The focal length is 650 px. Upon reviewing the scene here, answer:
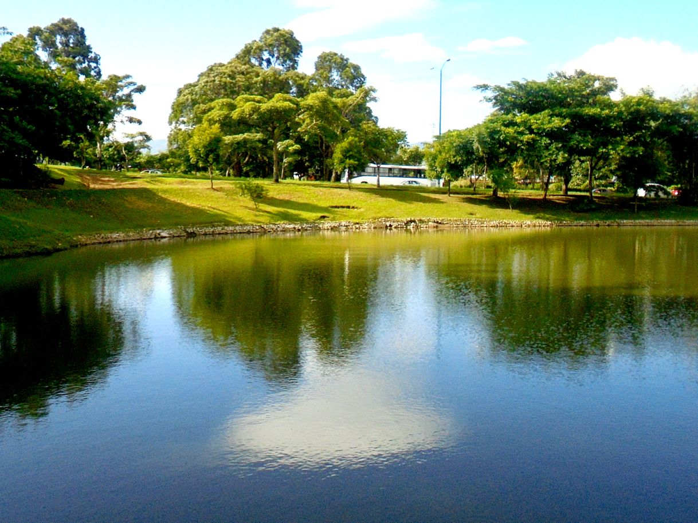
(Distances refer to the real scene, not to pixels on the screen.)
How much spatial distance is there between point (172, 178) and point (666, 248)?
129 ft

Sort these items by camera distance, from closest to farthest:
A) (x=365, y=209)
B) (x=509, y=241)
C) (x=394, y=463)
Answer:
(x=394, y=463) → (x=509, y=241) → (x=365, y=209)

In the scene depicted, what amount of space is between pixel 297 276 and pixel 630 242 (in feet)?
76.8

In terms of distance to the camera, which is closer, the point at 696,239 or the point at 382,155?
the point at 696,239

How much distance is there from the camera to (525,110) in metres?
60.3

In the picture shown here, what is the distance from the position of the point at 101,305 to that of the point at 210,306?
10.8 ft

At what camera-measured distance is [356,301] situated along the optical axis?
1989 centimetres

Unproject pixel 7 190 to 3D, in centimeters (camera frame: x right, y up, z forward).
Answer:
(-2113, 438, 4038)

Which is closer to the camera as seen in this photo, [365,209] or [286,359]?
[286,359]

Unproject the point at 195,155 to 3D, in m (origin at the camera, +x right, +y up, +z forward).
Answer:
(-12.02, 8.33, 51.19)

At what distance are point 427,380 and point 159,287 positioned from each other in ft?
43.0

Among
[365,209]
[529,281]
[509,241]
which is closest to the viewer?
[529,281]

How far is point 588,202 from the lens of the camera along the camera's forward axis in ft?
194

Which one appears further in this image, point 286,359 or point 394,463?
point 286,359

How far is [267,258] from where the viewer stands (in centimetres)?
3005

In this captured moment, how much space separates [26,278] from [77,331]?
9304 mm

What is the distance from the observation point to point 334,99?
6325 cm

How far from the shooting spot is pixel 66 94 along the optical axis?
42.8 metres

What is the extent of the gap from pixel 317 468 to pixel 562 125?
51.6m

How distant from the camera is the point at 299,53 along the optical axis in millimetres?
79500

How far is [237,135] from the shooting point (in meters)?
56.5

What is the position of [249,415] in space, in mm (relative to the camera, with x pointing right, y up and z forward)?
(-1611, -2492, 10578)

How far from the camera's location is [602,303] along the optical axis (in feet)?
63.8
